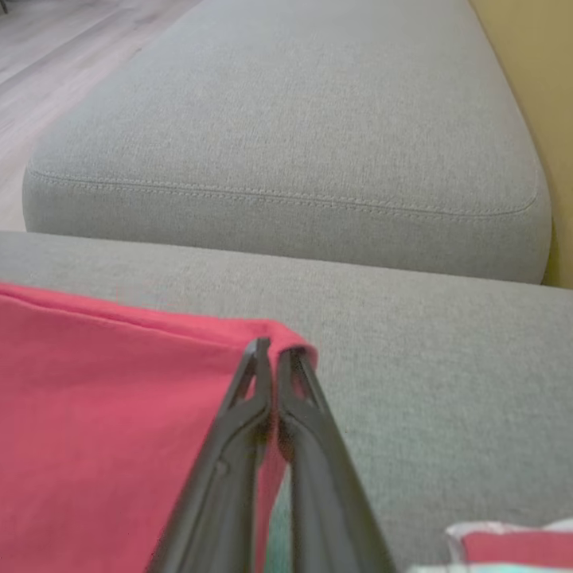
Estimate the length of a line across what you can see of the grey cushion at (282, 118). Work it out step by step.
Physical size ≈ 47.9 cm
Endpoints: (86, 99), (531, 144)
Size in the image = sqrt((531 - 86)^2 + (144 - 99)^2) = 447 px
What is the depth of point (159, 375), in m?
0.171
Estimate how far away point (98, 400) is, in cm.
16.7
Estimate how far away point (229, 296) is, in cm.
22.3
